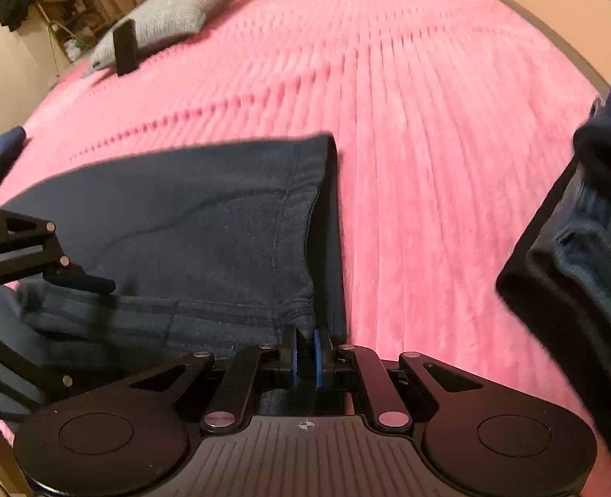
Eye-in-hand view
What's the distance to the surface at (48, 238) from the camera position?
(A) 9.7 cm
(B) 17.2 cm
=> B
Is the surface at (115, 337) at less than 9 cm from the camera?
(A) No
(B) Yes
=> A
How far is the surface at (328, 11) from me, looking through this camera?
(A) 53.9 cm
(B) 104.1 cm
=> A
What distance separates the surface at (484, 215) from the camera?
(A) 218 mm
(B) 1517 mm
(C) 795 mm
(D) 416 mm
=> A
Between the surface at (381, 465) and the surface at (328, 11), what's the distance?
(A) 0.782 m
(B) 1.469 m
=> A
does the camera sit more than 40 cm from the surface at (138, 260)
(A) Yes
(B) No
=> B
